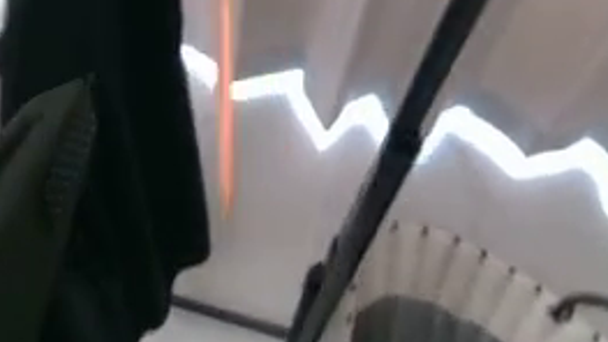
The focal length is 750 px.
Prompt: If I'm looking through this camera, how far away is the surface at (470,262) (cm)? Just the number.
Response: 85.5

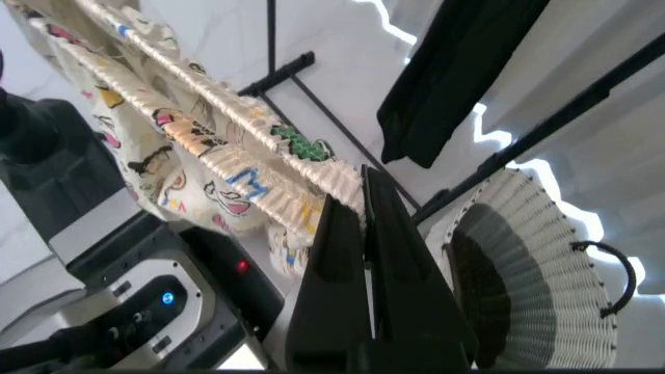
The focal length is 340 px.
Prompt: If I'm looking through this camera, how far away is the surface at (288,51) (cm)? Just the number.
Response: 129.1

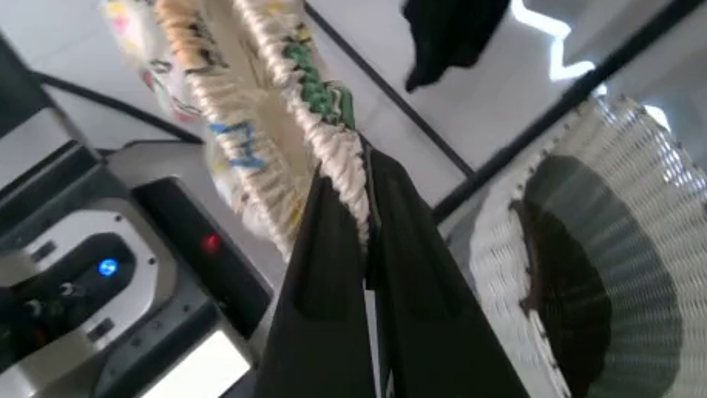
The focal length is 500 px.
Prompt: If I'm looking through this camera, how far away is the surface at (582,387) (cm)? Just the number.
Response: 90.4

